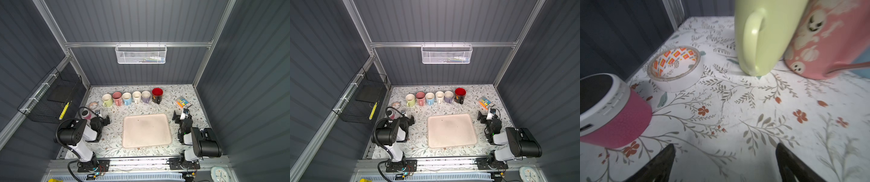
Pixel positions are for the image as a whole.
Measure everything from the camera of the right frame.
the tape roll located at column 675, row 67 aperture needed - 80 mm
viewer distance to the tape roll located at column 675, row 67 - 203 mm
